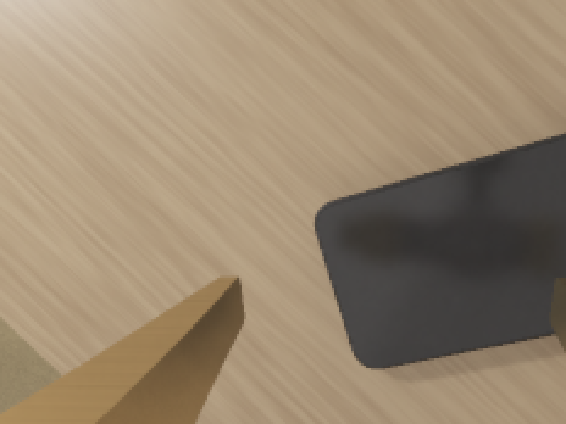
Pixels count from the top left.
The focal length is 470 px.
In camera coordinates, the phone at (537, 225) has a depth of 159 mm.
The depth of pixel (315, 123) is 196 mm.
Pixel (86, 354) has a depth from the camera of 256 mm.
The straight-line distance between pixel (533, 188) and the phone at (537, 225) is 14 mm.
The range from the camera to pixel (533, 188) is 159 mm.
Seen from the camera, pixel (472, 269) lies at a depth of 170 mm.
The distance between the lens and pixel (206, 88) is 213 mm.
